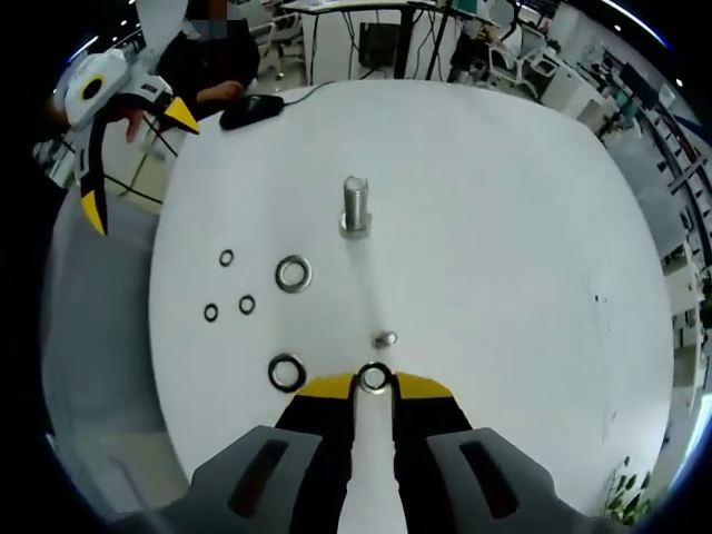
> What's the camera's distance to the surface at 190,348? Round it.
Approx. 18 centimetres
> Quick one: depth of the small bolt seen at 384,337? Round it.
Approx. 19 centimetres
> Which one is closer up, the surface at 530,247 or the surface at 344,89?
The surface at 530,247
> Please tell me the depth of the surface at 383,275 as seen from the camera. Round it.
Approx. 21 centimetres
> Work out how far the small bolt seen at 384,337 is from the surface at 392,184. Round it.
Approx. 16 centimetres
